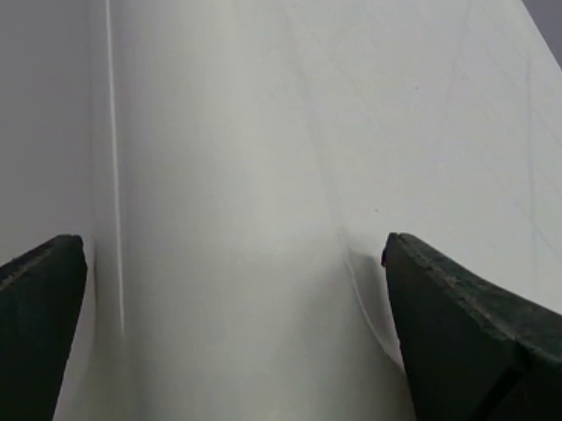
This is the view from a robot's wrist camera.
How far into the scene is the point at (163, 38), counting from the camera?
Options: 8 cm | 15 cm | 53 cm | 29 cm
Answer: 15 cm
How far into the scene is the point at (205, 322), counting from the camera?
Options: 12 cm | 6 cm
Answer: 12 cm
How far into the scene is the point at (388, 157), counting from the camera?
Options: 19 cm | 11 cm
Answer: 19 cm
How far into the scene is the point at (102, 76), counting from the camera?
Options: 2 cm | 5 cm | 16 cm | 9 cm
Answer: 16 cm
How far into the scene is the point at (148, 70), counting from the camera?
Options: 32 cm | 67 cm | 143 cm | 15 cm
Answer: 15 cm
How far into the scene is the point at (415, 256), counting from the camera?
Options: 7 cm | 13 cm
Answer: 13 cm
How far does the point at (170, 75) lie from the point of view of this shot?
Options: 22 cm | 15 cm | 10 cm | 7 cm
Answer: 15 cm
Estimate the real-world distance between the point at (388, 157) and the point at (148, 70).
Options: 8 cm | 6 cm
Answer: 8 cm
